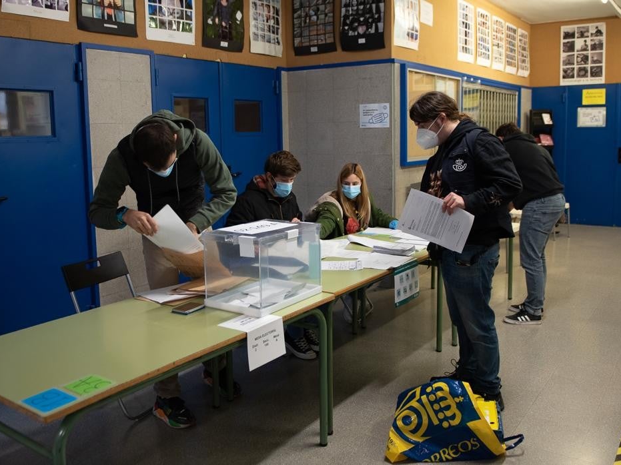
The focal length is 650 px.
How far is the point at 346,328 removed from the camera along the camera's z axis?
4.44 m

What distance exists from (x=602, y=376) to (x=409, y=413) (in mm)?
1413

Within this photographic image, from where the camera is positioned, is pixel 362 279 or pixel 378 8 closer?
pixel 362 279

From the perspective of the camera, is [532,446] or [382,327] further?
[382,327]

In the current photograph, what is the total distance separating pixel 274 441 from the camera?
9.29ft

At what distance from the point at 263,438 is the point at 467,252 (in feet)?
4.00

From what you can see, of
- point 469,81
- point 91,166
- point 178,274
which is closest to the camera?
point 178,274

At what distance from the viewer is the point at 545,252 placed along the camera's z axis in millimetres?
7059

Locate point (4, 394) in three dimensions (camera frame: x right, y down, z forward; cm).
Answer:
(-83, 44, 173)

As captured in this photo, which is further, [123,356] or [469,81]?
[469,81]

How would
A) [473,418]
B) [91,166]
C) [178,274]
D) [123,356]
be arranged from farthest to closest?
[91,166] → [178,274] → [473,418] → [123,356]

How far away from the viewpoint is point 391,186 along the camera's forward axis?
17.8ft

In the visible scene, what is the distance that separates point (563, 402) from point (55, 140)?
10.3ft

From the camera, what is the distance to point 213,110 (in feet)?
16.1

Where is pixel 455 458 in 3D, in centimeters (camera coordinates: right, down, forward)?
(58, 91, 264)

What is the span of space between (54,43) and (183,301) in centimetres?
205

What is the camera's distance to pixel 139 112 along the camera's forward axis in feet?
14.0

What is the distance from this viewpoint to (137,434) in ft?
9.50

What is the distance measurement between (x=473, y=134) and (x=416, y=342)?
1724 millimetres

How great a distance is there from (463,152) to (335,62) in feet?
9.81

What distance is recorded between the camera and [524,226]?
435 centimetres

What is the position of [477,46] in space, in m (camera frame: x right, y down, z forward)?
(1.81, -2.01, 7.10)

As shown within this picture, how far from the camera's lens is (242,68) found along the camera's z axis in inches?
203
